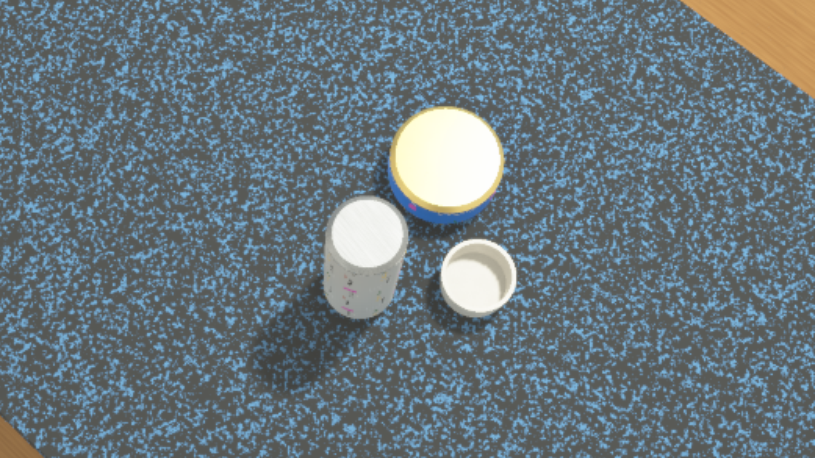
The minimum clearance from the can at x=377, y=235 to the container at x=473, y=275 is 1.3 in.
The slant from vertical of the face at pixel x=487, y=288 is 90°.
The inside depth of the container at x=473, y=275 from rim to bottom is 0.8 in.
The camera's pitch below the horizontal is 72°.
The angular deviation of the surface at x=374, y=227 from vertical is 90°.
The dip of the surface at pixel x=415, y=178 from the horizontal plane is 0°.
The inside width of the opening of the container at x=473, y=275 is 1.9 in.
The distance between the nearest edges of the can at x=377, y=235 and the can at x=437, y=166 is 1.6 in.
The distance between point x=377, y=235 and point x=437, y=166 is 5.5 in.
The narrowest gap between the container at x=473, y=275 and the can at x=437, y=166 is 0.8 in.
